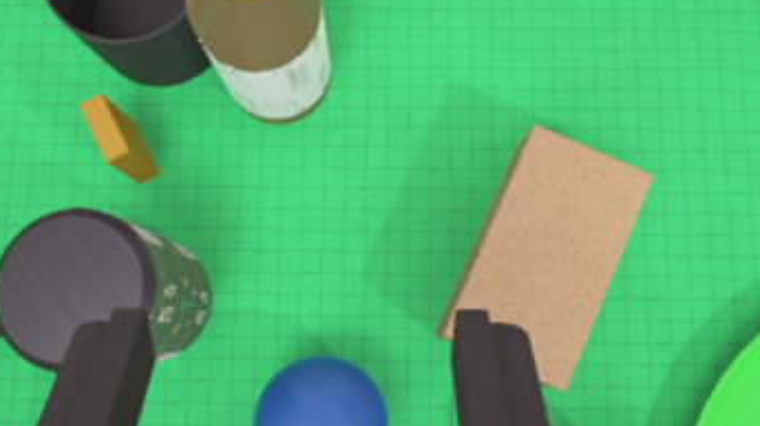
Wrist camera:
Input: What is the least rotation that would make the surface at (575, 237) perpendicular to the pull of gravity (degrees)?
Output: 0
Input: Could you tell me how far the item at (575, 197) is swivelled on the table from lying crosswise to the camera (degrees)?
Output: 66
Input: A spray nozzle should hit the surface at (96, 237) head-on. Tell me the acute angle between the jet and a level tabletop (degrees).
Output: 90
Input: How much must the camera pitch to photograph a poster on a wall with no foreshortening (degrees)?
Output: 82
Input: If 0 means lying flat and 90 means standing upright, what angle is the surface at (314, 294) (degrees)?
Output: 0
